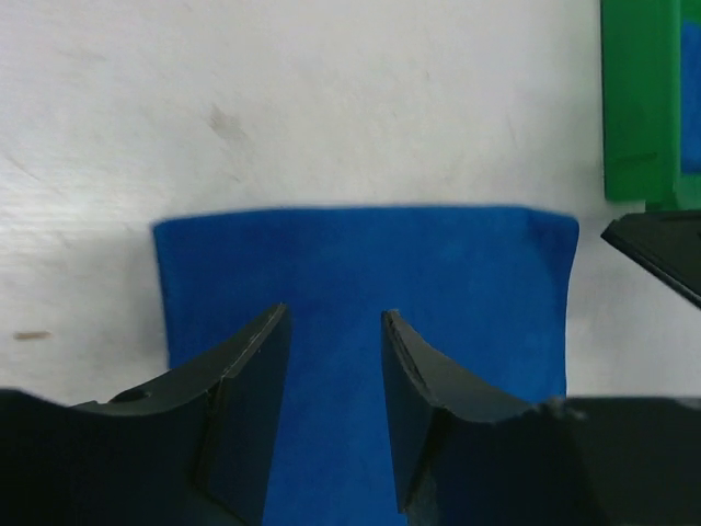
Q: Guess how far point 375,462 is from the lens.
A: The depth is 26.2 centimetres.
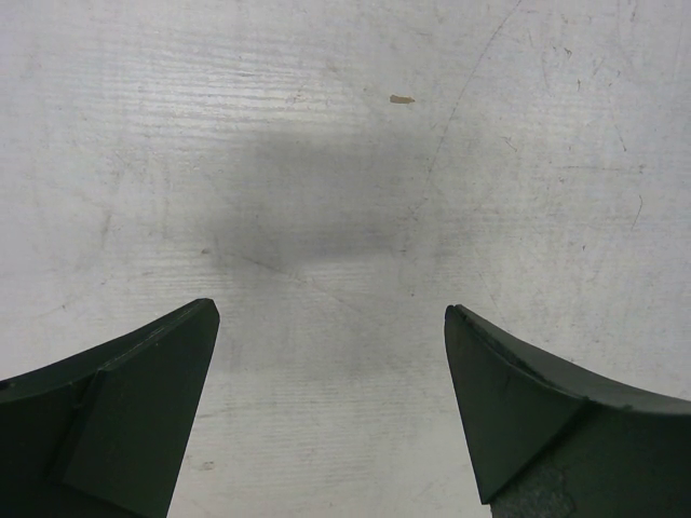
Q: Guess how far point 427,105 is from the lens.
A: The depth is 21.2 centimetres.
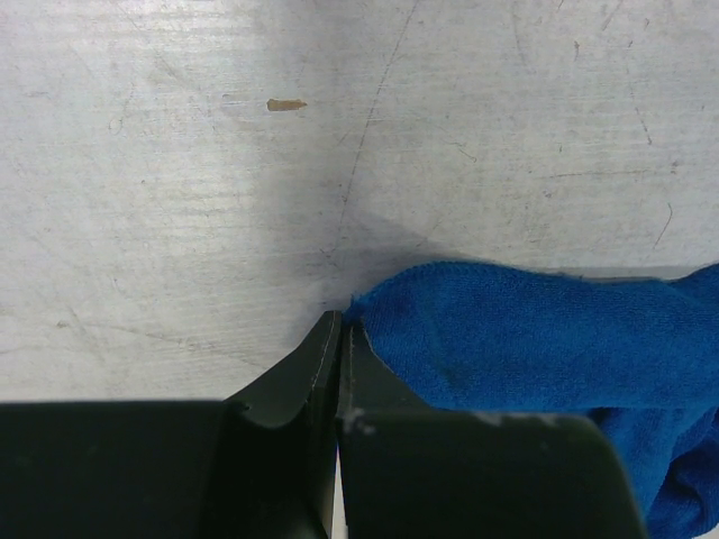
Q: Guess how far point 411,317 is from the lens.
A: The depth is 16.8 centimetres.
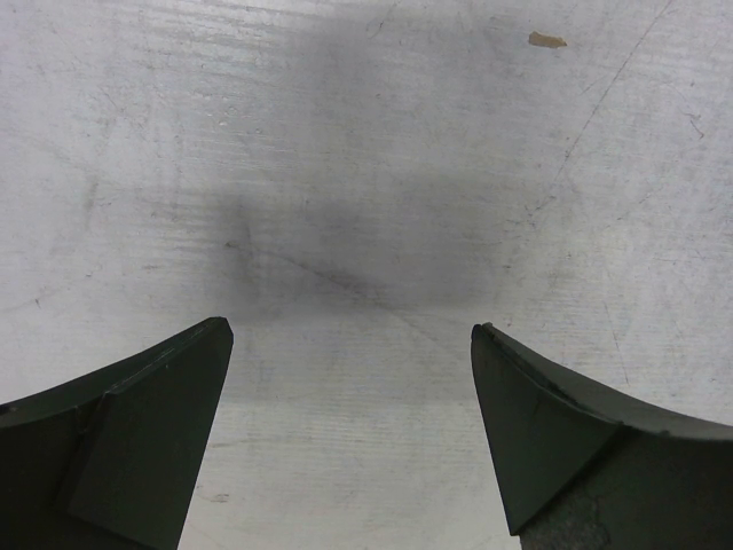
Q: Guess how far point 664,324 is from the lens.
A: The depth is 19.1 centimetres.
